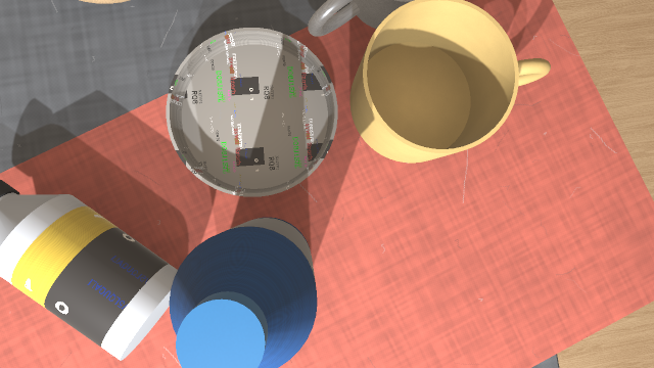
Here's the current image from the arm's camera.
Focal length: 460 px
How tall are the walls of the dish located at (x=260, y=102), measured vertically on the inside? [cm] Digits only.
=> 1.9
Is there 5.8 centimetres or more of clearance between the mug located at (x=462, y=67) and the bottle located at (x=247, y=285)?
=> yep
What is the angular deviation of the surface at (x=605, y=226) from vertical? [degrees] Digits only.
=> 90
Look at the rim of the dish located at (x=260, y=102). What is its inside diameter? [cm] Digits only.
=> 12.1
